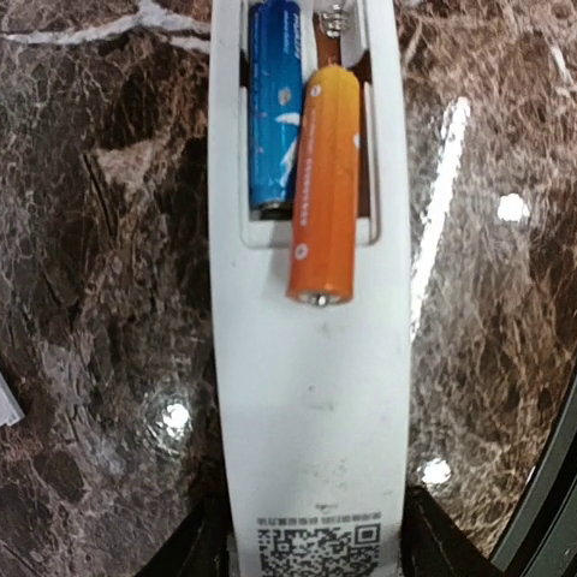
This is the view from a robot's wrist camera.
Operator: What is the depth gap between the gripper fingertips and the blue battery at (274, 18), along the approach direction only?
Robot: The blue battery at (274, 18) is 1.9 centimetres ahead.
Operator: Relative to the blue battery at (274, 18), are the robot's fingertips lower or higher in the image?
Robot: In the image, the robot's fingertips appear lower than the blue battery at (274, 18).
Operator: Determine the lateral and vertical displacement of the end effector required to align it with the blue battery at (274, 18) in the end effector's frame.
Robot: It's 0.8 centimetres left and 10.7 centimetres up in the gripper's frame.
